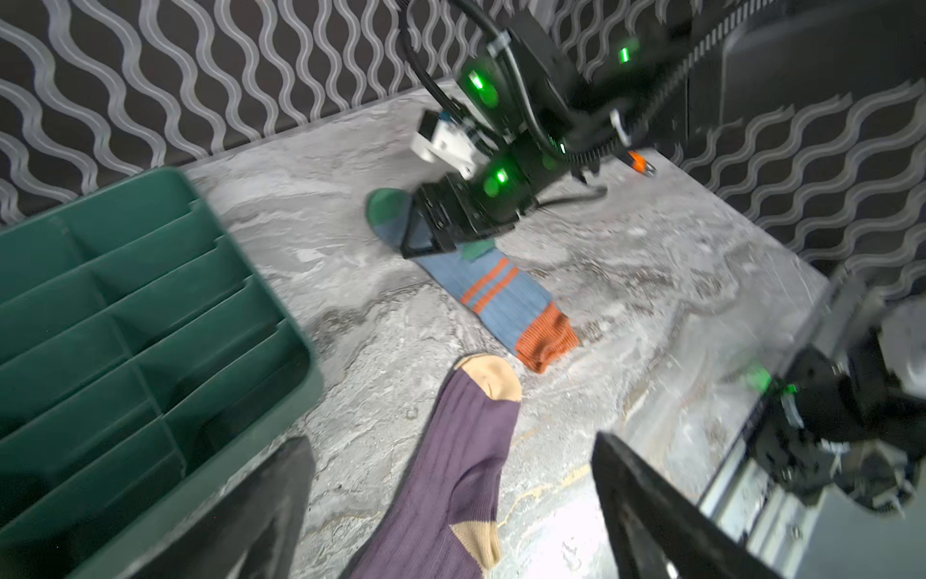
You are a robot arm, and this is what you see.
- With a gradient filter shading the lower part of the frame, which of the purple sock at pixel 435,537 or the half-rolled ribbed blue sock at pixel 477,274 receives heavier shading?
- The purple sock.
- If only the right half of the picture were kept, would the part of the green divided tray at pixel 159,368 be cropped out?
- Yes.
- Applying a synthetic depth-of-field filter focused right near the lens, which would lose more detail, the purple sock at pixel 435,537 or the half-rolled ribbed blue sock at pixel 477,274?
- The half-rolled ribbed blue sock.
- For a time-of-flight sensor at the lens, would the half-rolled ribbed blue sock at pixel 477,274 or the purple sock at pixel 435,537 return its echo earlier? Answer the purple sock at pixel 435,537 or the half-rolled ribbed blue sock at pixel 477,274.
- The purple sock.
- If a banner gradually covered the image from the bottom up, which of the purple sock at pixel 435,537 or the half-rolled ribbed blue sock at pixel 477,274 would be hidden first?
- The purple sock.
